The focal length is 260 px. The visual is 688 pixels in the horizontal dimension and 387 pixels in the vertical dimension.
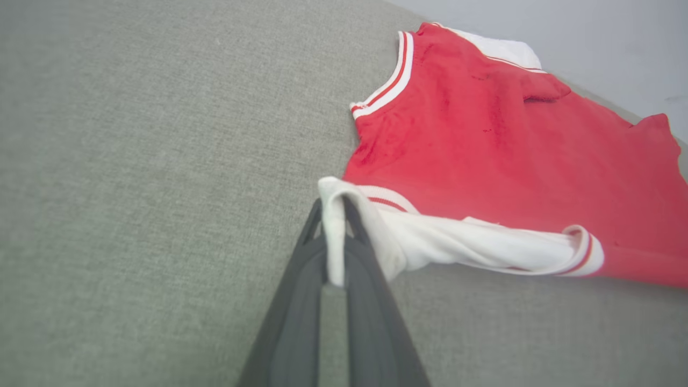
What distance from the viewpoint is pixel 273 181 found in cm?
15.5

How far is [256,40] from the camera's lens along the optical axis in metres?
0.219

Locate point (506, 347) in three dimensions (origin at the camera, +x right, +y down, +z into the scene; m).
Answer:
(0.097, 0.096, 0.151)

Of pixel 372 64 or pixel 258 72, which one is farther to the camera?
pixel 372 64

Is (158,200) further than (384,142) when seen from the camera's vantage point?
No

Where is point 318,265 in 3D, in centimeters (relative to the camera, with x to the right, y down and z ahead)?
(-0.6, 2.2, 7.2)

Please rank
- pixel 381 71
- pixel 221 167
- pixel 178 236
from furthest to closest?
pixel 381 71 > pixel 221 167 > pixel 178 236

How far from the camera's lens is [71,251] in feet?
0.380

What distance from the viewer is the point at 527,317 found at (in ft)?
0.532

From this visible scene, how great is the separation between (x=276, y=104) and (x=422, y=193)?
11.8cm

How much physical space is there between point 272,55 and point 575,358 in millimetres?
304

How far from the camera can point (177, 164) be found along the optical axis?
0.146 m

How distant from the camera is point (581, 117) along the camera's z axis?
30.0 centimetres

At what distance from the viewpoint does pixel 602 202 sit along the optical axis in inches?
8.94

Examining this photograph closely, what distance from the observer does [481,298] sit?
159 millimetres

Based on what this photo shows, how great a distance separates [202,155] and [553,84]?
0.376 meters

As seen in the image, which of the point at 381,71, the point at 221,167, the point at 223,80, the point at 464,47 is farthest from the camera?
the point at 464,47

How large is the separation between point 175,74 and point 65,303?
0.479 ft

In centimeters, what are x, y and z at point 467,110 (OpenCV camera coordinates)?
(11.1, -6.6, 23.3)

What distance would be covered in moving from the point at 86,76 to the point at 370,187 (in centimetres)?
19.5

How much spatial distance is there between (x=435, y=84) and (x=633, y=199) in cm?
22.6

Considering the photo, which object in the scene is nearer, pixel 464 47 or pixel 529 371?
pixel 529 371

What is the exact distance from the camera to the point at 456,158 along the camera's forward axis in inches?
8.01
